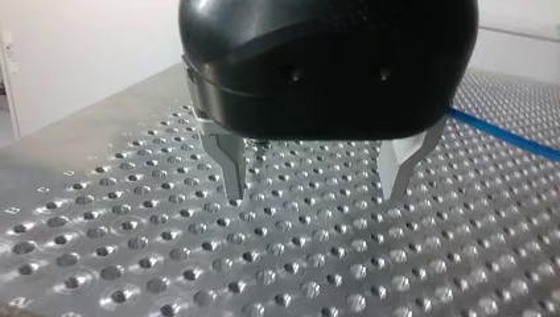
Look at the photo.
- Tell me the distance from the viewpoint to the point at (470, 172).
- Approx. 31.0 centimeters.
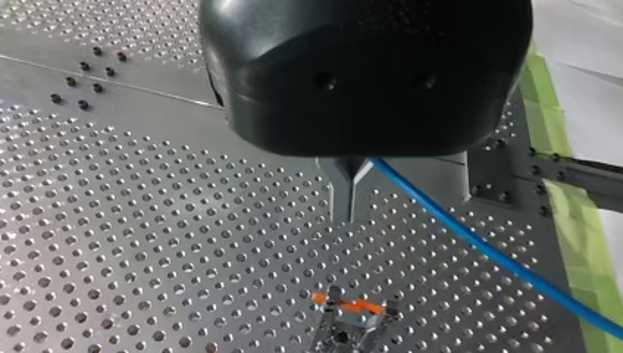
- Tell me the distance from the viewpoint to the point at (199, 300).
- Approx. 35.9 centimeters.
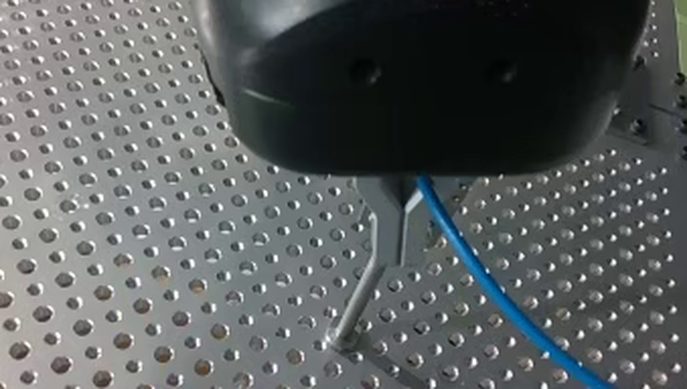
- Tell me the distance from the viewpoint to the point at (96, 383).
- Approx. 28.8 centimeters.
